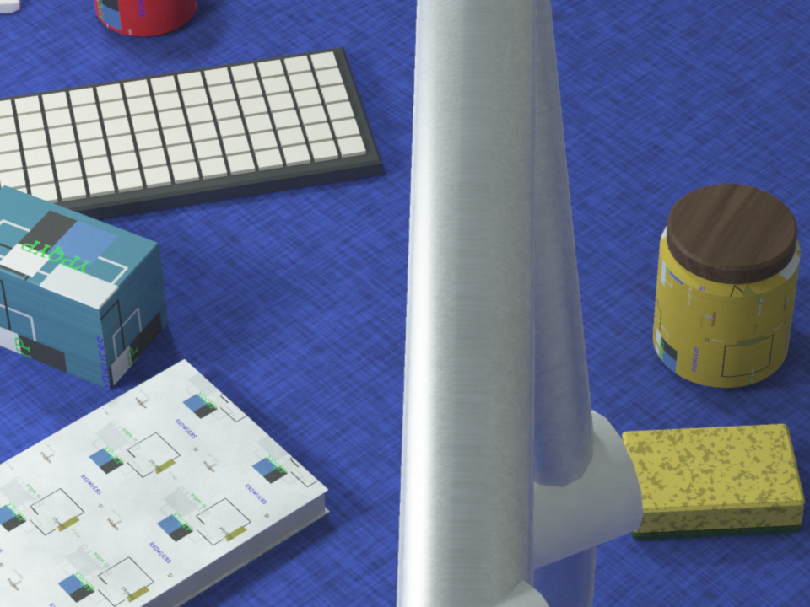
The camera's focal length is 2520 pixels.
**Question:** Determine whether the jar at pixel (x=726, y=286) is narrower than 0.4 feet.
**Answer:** Yes.

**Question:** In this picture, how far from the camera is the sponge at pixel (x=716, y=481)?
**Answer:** Approx. 4.8 feet.

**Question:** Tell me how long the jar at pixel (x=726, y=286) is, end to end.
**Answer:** Approx. 0.4 feet.

